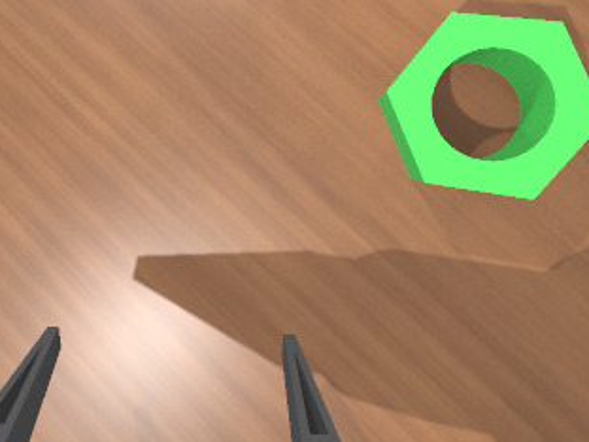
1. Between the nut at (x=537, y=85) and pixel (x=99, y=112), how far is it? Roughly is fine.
That's roughly 11 cm.
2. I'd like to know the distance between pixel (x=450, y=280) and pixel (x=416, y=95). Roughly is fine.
Somewhere around 5 cm.
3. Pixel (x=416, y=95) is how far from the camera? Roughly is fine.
I'd estimate 12 cm.
